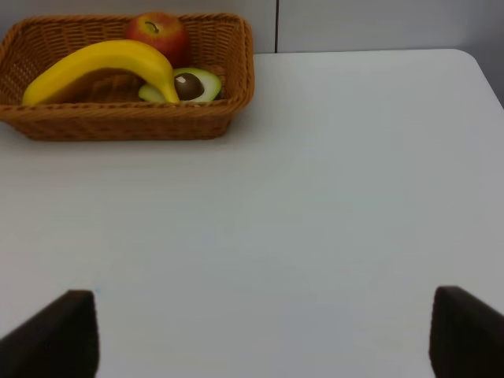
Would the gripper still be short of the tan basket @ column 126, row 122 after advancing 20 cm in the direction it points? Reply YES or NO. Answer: YES
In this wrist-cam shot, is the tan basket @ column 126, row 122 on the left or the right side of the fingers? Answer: Left
